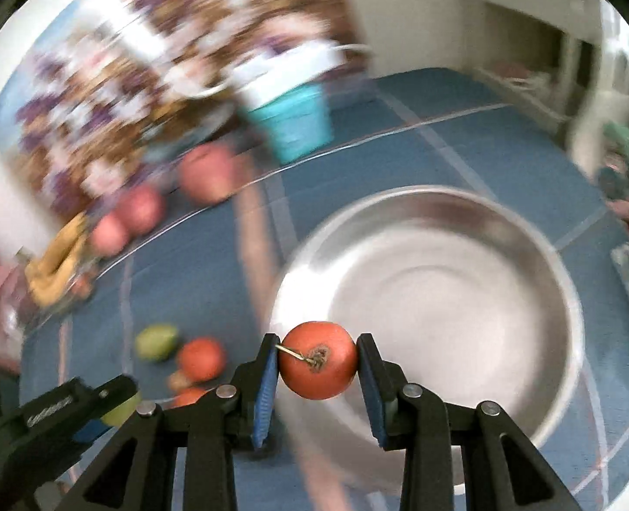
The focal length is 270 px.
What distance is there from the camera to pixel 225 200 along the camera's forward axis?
31.4 cm

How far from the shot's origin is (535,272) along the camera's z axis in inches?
6.33

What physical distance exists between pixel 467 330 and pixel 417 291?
0.169 feet

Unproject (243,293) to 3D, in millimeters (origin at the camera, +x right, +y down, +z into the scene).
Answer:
(-66, 34, 238)

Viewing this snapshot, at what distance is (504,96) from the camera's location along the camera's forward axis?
0.34 m

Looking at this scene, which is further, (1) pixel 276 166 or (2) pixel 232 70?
(1) pixel 276 166

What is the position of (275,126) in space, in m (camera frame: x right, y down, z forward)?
(-0.044, -0.146, 0.275)

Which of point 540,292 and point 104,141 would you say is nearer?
point 540,292

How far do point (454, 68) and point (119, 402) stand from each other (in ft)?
2.24

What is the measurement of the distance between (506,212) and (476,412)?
180mm

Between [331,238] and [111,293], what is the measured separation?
0.33 meters

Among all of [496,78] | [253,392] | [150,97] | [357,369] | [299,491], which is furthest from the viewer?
[496,78]

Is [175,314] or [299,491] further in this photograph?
[175,314]

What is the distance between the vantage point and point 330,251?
215mm

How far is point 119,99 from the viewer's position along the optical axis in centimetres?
25.0

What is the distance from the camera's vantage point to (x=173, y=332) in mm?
222

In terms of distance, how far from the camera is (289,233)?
25.5cm

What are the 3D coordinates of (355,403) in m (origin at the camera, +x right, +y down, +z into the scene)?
(0.029, 0.105, 0.167)

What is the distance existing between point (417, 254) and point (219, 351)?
0.18 meters

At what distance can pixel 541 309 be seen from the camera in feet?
0.49

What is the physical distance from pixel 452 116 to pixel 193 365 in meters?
0.42

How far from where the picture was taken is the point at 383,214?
0.721ft

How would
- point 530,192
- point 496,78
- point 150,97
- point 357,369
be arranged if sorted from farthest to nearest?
point 496,78, point 150,97, point 530,192, point 357,369
